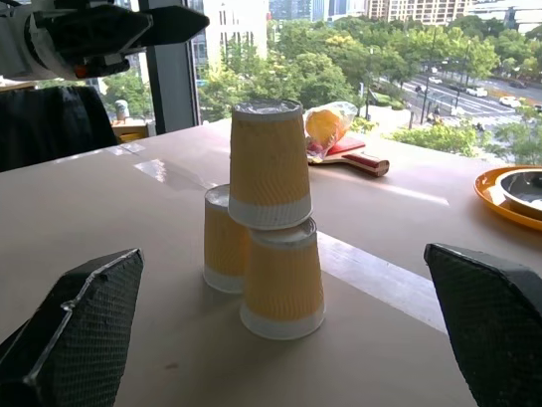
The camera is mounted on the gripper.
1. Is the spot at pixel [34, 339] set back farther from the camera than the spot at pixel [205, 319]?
Nope.
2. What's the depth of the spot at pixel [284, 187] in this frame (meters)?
0.267
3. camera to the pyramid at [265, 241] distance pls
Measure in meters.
0.282
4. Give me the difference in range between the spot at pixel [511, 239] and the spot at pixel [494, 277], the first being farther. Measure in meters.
0.334
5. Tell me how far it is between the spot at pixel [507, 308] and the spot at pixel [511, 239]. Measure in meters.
0.394
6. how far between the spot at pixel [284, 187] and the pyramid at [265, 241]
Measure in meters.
0.043
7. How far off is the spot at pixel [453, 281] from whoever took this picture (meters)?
0.090
